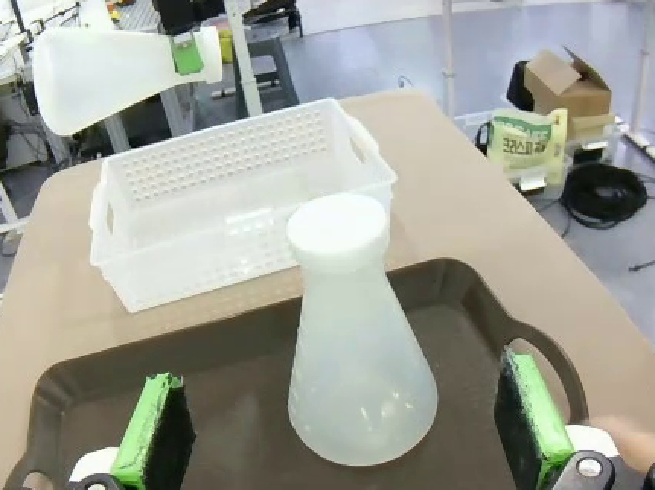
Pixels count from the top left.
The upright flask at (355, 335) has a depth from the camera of 29cm.
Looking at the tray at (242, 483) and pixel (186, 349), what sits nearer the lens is the tray at (242, 483).
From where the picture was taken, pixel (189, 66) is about 46cm away.
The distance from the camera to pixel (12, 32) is 220cm.
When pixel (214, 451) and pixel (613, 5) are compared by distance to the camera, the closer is pixel (214, 451).
